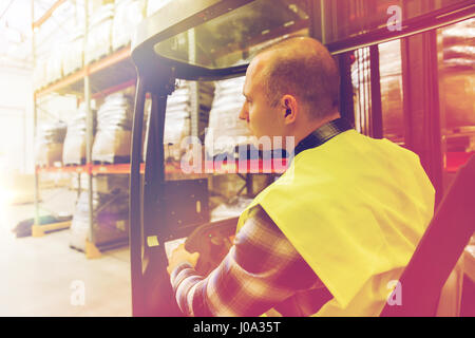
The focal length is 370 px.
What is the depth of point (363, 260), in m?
0.93
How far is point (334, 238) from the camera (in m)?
0.94
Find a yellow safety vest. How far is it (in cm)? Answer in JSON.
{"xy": [352, 217], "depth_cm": 95.5}
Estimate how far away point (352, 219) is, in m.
0.95
